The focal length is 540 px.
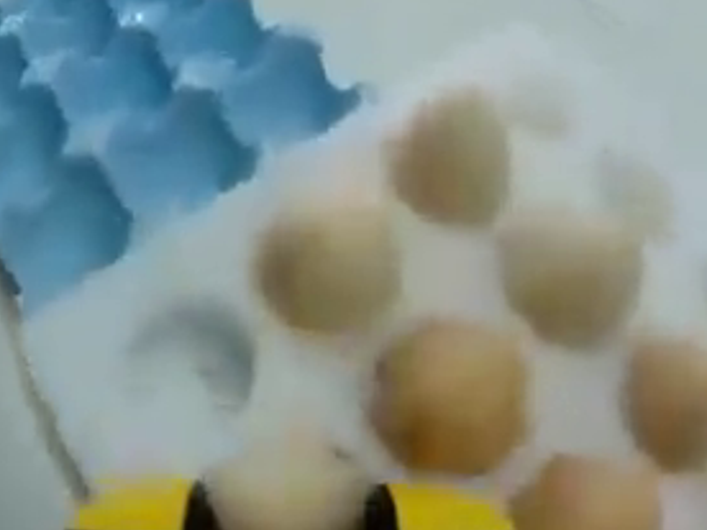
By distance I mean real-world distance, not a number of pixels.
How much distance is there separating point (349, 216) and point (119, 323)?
0.237 feet

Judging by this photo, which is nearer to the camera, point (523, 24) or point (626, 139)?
point (626, 139)

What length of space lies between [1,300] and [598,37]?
32.5cm

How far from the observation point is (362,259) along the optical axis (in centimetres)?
14.2

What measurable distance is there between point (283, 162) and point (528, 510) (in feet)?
0.410

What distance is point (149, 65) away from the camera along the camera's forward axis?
19.3cm

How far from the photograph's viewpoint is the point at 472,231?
0.522ft

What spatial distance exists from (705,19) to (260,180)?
13.67 inches

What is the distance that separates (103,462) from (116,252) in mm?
65

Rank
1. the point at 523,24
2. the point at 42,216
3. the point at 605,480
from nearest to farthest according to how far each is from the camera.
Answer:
the point at 605,480, the point at 42,216, the point at 523,24

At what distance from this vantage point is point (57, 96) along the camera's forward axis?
0.574ft

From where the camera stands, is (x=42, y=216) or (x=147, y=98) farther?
(x=147, y=98)

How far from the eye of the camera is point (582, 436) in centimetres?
13.0

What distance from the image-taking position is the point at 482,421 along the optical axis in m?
0.123

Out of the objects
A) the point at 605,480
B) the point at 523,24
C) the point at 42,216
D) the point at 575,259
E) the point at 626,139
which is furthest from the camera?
the point at 523,24

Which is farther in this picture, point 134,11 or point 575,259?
point 134,11

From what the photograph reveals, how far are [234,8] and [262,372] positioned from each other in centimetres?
16.3

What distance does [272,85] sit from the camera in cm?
19.9

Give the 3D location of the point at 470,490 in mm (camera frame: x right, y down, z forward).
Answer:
(30, 57, 125)

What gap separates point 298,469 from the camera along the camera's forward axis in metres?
0.110

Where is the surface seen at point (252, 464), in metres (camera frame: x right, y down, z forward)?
(-0.021, 0.044, 0.111)

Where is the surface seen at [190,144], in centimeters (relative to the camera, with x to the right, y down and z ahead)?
(-5.7, -4.3, 18.1)

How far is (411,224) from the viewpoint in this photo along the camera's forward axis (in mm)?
158
